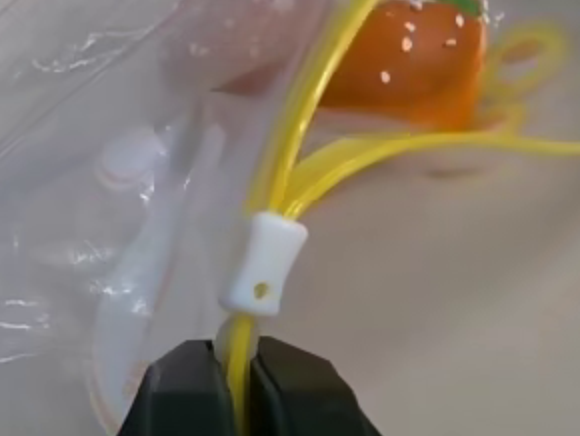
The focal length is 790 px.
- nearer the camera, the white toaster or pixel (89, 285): not in the image
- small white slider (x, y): (259, 259)
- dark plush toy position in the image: not visible
